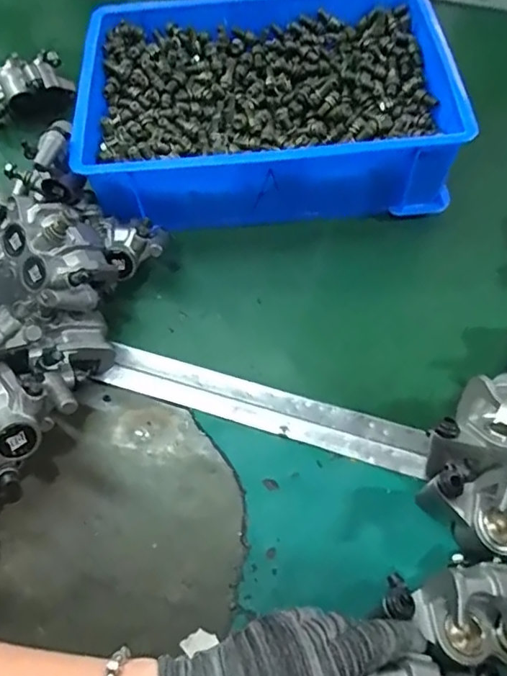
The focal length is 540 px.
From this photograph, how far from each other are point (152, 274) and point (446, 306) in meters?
0.27

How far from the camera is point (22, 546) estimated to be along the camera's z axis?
0.39 metres

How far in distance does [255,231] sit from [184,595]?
33.5 centimetres

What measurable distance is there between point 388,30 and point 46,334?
1.545 ft

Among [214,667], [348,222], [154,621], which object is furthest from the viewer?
[348,222]

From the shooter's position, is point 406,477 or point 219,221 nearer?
point 406,477

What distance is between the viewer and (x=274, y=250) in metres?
0.53

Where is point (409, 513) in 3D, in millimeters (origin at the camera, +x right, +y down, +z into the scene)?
(114, 128, 399)

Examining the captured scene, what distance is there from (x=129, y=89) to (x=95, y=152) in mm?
94

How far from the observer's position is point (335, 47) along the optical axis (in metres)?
0.59

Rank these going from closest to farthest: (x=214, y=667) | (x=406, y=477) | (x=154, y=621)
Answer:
1. (x=214, y=667)
2. (x=154, y=621)
3. (x=406, y=477)

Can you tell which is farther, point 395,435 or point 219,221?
point 219,221

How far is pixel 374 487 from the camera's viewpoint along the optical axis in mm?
408

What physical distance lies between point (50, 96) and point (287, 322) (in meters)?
0.39

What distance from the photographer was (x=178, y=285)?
0.51 meters

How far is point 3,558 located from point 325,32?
595 millimetres

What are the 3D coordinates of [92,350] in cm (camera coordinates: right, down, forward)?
(-12.7, 1.0, 42.8)

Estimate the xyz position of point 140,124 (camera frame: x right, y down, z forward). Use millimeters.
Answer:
(-113, -214, 547)

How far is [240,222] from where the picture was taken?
551 millimetres

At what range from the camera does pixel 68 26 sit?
761 mm

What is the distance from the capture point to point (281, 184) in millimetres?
505

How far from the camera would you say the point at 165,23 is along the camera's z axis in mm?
598

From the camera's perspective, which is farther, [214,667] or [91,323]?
[91,323]
